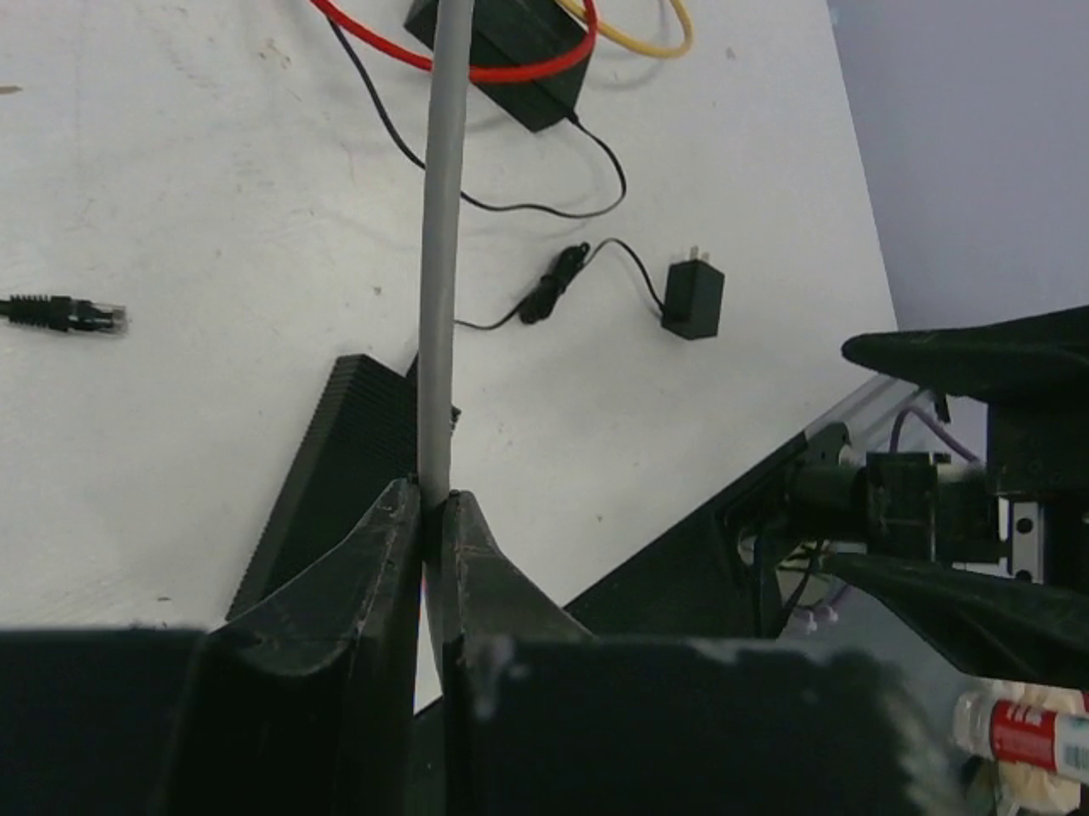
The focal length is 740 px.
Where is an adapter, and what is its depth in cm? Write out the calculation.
Pixel: (695, 281)
Edge pixels: (687, 339), (699, 258)
Size in pixels = √((699 - 687)² + (339 - 258)²) = 82 px
Physical size ≈ 5.7 cm
Depth = focal length × physical size / size in pixels = 740 × 5.7 / 82 = 51.4 cm
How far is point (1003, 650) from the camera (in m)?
0.245
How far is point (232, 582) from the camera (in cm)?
34.5
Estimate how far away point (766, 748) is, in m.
0.030
